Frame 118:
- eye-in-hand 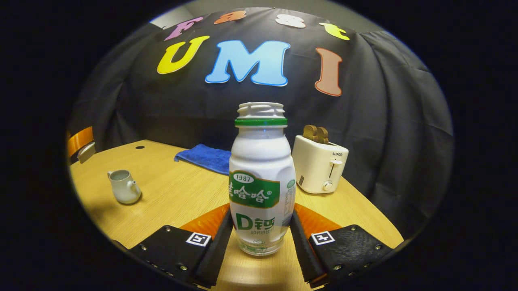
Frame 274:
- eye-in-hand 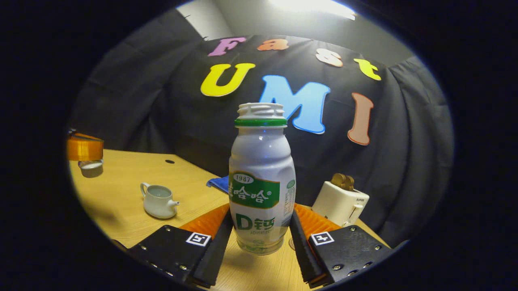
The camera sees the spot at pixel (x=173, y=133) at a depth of 67 cm.
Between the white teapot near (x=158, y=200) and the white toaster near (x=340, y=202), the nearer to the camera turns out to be the white teapot.
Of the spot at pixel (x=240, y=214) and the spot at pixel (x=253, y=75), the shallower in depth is the spot at pixel (x=240, y=214).
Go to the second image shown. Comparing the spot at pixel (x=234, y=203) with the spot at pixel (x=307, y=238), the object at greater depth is the spot at pixel (x=234, y=203).
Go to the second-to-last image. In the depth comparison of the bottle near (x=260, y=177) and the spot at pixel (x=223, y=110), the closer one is the bottle near (x=260, y=177).
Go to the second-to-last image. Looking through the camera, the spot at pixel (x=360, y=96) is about 45 cm away.
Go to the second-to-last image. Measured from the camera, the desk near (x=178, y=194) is 25 cm away.
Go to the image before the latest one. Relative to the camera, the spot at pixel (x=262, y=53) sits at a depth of 42 cm.
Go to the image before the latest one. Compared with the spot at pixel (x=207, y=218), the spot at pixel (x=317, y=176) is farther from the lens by 22 cm.
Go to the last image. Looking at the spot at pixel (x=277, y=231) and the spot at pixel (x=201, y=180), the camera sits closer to the spot at pixel (x=277, y=231).
